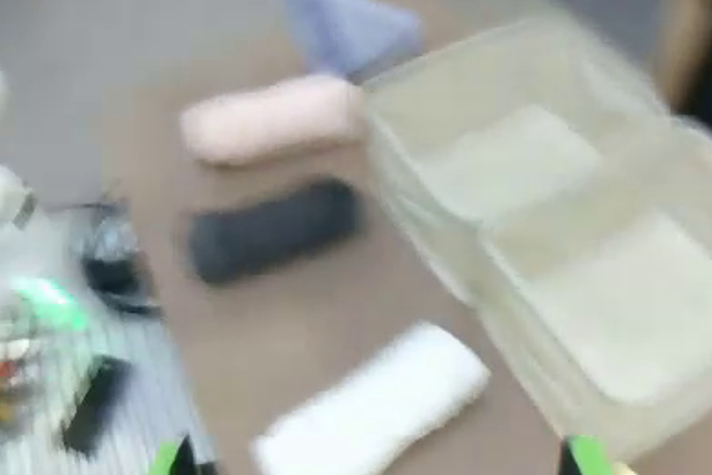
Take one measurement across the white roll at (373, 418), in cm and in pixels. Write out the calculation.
True size ≈ 8.4 cm
Opposite edges: (346, 379), (398, 454)
Size in pixels = √((398 - 346)² + (454 - 379)²) = 91 px
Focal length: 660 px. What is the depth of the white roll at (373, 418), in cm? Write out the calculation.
Depth = focal length · true size / size in pixels = 660 · 8.4 / 91 = 60.9 cm
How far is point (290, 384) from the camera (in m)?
0.69
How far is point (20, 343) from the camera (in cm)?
89.6
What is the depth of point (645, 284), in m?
0.69
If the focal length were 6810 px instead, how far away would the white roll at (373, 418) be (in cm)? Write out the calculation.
Depth = focal length · true size / size in pixels = 6810 · 8.4 / 91 = 628.6 cm
